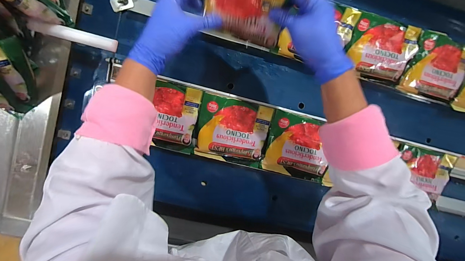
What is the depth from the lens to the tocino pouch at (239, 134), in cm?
46.1
